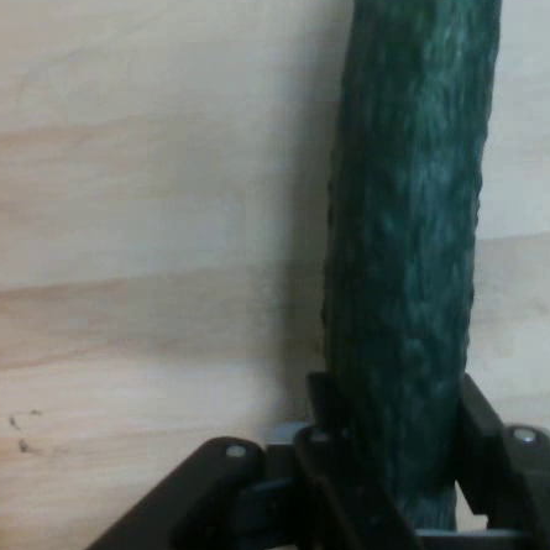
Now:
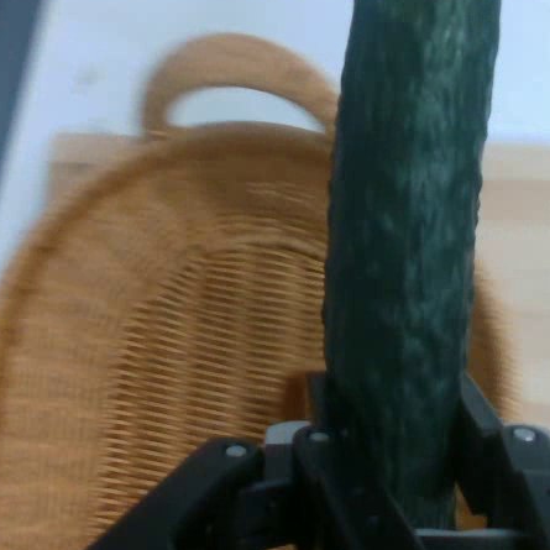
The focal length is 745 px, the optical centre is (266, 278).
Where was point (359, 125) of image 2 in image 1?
moved
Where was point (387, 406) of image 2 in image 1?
moved
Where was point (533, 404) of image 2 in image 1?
[111, 315]
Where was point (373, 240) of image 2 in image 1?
moved
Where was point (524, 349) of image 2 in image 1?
[82, 224]
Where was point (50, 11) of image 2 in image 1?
out of view
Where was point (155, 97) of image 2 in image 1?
out of view
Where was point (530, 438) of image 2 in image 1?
on the gripper
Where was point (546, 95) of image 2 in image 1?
out of view
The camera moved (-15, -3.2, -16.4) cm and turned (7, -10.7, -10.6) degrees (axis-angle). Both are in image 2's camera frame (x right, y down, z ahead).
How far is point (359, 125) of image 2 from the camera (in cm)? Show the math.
Same point in image 1: it moved, so can't triangulate
Depth ≈ 14.9 cm
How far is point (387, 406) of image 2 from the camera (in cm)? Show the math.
Same point in image 1: it moved, so can't triangulate
Depth ≈ 14.9 cm
